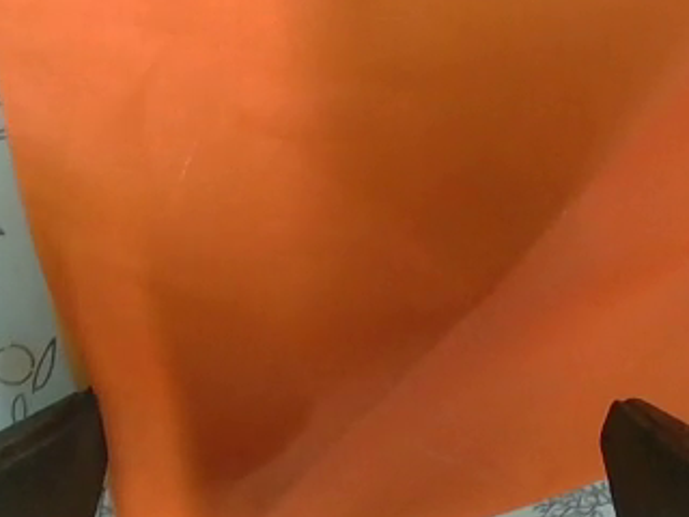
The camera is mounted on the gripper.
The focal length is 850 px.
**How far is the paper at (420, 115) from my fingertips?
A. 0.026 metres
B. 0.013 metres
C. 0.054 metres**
C

